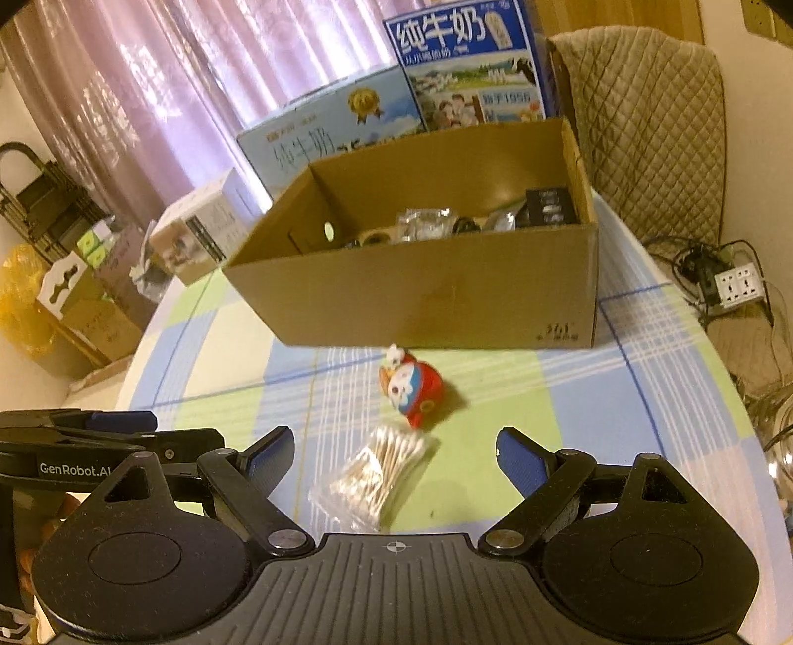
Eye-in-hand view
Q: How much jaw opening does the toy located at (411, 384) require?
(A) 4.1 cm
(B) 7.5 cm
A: A
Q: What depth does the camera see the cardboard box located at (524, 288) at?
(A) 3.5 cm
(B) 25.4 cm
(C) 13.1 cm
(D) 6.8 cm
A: B
